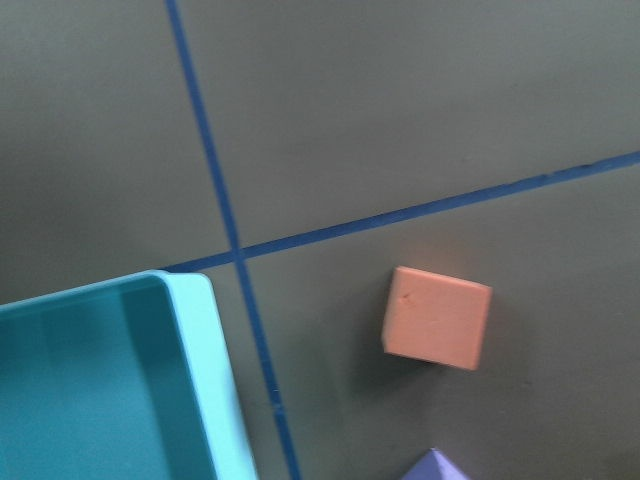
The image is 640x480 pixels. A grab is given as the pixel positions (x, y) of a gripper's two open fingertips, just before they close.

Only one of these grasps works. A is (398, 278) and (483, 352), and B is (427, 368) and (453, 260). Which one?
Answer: B

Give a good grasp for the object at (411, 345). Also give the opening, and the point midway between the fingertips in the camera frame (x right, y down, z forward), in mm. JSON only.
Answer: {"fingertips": [[371, 301], [487, 323]], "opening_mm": 89, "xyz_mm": [84, 54, 359]}

